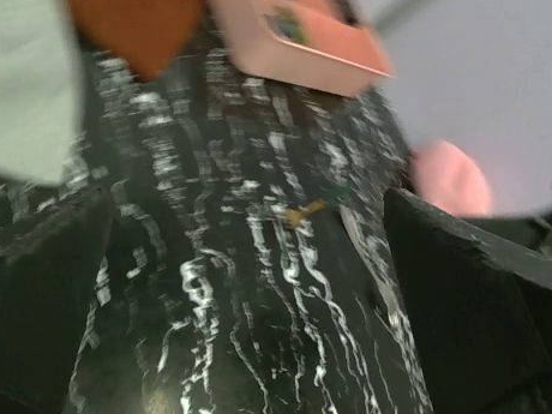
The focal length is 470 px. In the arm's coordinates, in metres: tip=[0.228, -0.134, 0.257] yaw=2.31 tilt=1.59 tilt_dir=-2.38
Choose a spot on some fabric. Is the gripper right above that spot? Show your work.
Fabric: pixel (132, 9)
Going straight down, the gripper lands at: (10, 373)
Gap right in the image: about -0.005 m (measured parallel to the ground, though from here the point appears right of the landing spot)
Gap up in the image: about 0.378 m
Image right, in the arm's axes = (cos(yaw), sin(yaw)) = (cos(2.31), sin(2.31)) = (-0.674, 0.739)
Image up, in the arm's axes = (-sin(yaw), cos(yaw)) = (-0.739, -0.674)
Move = gap right * image right + gap up * image up = -0.005 * (-0.674, 0.739) + 0.378 * (-0.739, -0.674) = (-0.276, -0.258) m
New position = tip + move = (0.228, -0.134) + (-0.276, -0.258) = (-0.048, -0.392) m
Length of the move = sqrt((-0.276)^2 + (-0.258)^2) = 0.378 m
Lined up (within 0.02 m)? 0.378 >= 0.02, so no
